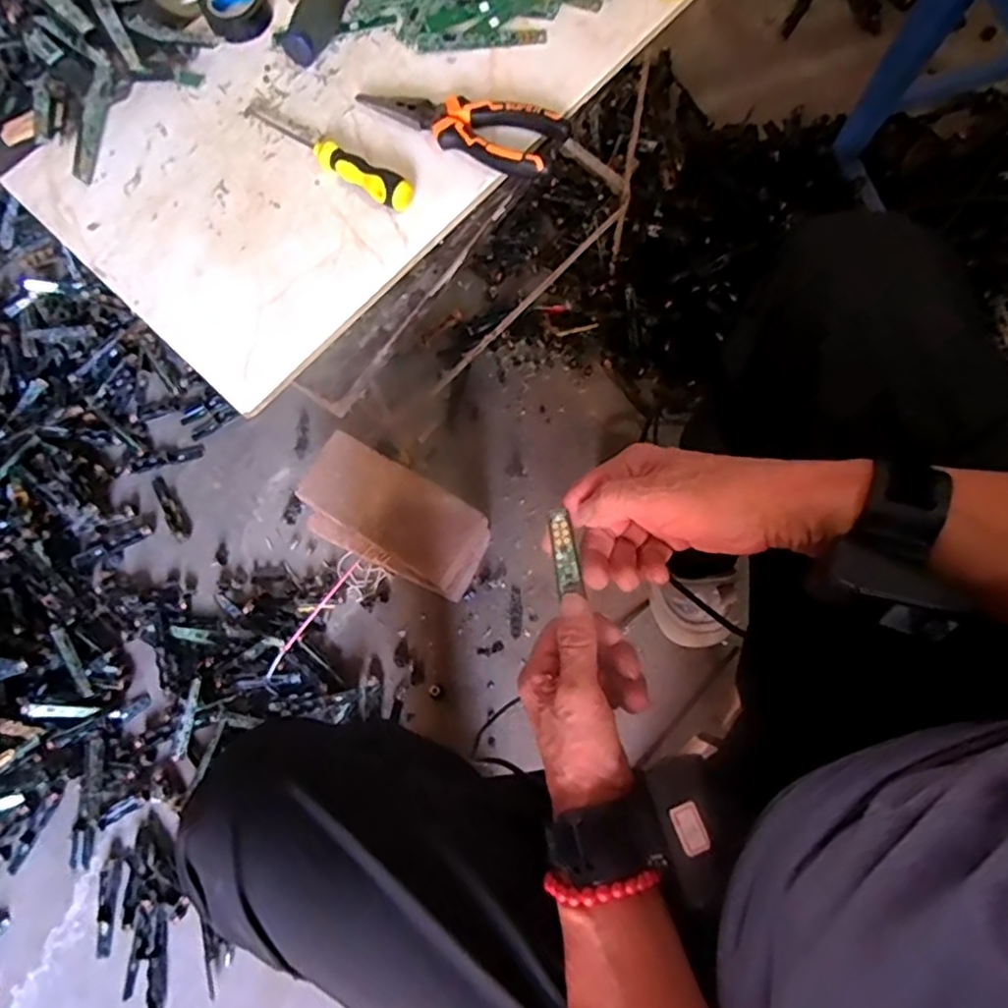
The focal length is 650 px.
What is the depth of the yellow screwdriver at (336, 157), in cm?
46.3
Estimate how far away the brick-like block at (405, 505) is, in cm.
81.9
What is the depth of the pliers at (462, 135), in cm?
47.1
